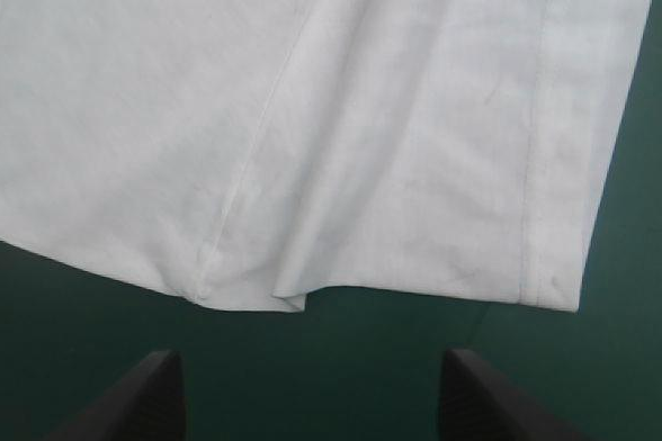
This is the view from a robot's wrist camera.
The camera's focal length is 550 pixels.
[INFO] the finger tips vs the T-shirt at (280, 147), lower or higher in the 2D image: lower
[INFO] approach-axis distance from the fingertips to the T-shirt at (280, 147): 0.12 meters
